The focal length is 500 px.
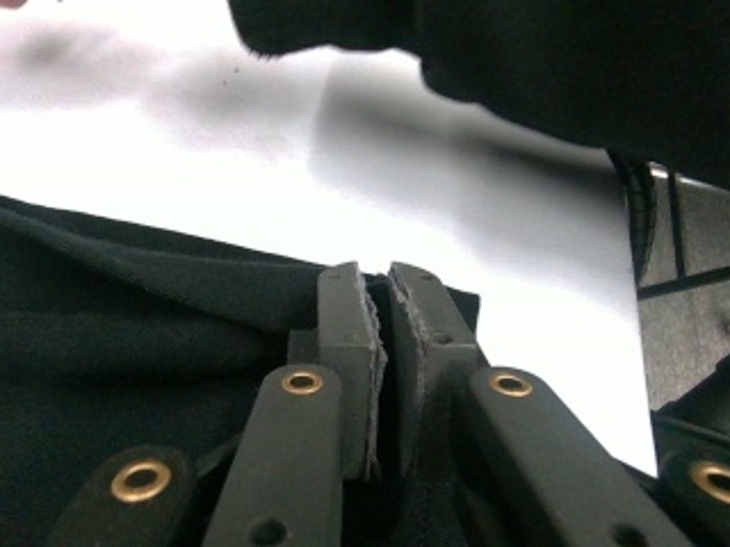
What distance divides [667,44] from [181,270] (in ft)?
0.44

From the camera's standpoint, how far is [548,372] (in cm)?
15.9

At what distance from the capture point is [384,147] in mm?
198

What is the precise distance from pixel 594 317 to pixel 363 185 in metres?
0.09

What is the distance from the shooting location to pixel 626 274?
0.18 meters

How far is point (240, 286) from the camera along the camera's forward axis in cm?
13.4

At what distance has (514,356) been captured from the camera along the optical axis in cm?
16.0

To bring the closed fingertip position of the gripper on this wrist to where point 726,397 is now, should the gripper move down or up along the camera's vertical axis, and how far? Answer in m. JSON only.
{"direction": "down", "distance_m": 0.082}

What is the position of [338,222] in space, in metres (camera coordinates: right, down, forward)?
(-0.010, -0.018, 0.177)

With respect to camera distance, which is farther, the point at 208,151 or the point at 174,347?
the point at 208,151

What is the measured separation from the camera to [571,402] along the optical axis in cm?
15.5

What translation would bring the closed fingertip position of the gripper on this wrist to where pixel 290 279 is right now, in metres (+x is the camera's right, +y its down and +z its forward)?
(-0.023, -0.006, 0.024)

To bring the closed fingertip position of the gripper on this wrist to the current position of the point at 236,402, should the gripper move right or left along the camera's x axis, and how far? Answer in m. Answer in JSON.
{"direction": "left", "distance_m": 0.031}

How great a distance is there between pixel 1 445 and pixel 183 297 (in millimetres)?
50

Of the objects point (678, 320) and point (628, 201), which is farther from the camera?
point (678, 320)

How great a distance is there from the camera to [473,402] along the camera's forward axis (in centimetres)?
7.0

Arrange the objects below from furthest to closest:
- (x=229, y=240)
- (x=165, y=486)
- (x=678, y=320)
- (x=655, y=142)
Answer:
1. (x=678, y=320)
2. (x=229, y=240)
3. (x=655, y=142)
4. (x=165, y=486)

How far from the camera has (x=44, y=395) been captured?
10.5cm

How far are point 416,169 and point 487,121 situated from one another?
0.144 feet

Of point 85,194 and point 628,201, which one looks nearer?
point 85,194

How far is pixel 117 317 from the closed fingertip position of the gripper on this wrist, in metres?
0.07

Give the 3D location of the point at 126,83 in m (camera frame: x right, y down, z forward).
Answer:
(-0.098, -0.078, 0.196)

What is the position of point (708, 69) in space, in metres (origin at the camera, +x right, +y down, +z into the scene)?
(0.080, -0.048, 0.121)

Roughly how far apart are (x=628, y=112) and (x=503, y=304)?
0.07m

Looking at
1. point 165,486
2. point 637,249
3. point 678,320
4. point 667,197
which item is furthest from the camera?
point 667,197

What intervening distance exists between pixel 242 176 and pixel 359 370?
0.397ft

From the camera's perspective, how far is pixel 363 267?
0.554 ft
